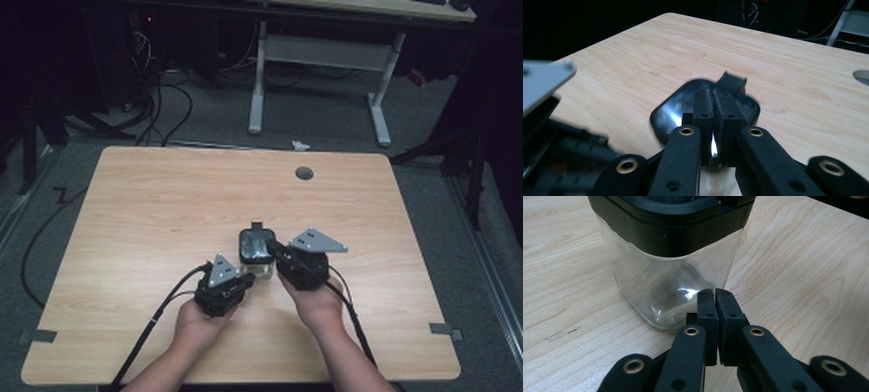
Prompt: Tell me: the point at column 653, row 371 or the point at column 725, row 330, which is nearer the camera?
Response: the point at column 653, row 371

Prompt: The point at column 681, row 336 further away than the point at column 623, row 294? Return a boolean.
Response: false

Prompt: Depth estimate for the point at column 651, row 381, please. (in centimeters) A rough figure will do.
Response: I'd say 6cm.

